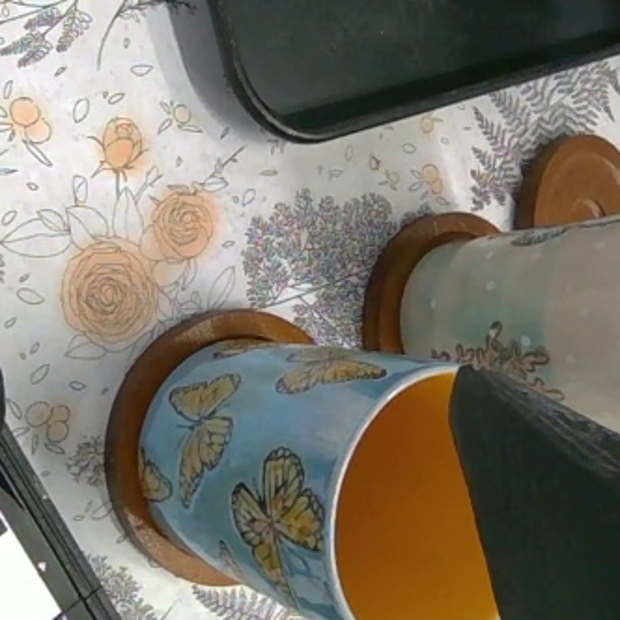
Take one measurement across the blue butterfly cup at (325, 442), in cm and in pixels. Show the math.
Actual size ≈ 7.7 cm
Edges: (310, 616), (334, 348)
Apparent size = √((334 − 310)² + (616 − 348)²) = 269 px
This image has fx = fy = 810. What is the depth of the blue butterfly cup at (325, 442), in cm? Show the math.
Depth = focal length × actual size / apparent size = 810 × 7.7 / 269 = 23.2 cm
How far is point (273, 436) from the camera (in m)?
0.228
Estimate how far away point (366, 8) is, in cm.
37.1
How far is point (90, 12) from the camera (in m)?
0.297
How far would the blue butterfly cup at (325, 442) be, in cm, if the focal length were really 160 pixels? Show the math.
Depth = focal length × actual size / apparent size = 160 × 7.7 / 269 = 4.6 cm
